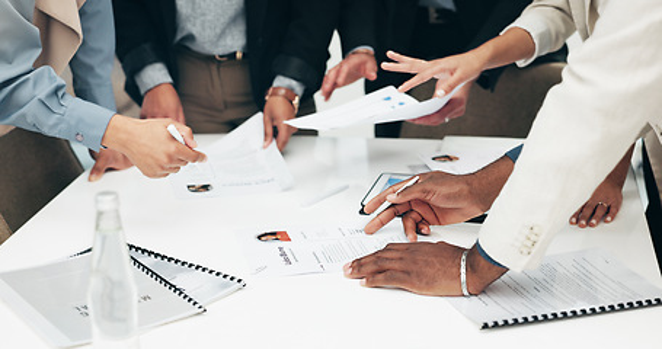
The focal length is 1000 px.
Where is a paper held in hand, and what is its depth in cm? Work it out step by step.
Position in the image: (373, 111)
Endpoints: (285, 122), (461, 85)
Apparent size = √((461 − 285)² + (122 − 85)²) = 180 px
Real size ≈ 29.3 cm
Distance = focal length × real size ÷ apparent size = 1000 × 29.3 ÷ 180 = 162.8 cm
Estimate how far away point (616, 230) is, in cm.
148.5
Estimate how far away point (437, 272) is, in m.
1.307
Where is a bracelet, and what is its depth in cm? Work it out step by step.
Position in the image: (464, 274)
Endpoints: (464, 250), (464, 295)
Apparent size = 295 − 250 = 45 px
Real size ≈ 5.8 cm
Distance = focal length × real size ÷ apparent size = 1000 × 5.8 ÷ 45 = 128.9 cm
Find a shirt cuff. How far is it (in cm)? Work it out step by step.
Position in the image: (85, 122)
Endpoints: (66, 96), (101, 146)
Apparent size = √((101 − 66)² + (146 − 96)²) = 61 px
Real size ≈ 9.1 cm
Distance = focal length × real size ÷ apparent size = 1000 × 9.1 ÷ 61 = 149.2 cm
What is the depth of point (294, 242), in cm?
144.2
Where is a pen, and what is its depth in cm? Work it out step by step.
Position in the image: (323, 195)
Endpoints: (301, 205), (348, 185)
Apparent size = √((348 − 301)² + (205 − 185)²) = 51 px
Real size ≈ 8.2 cm
Distance = focal length × real size ÷ apparent size = 1000 × 8.2 ÷ 51 = 160.8 cm
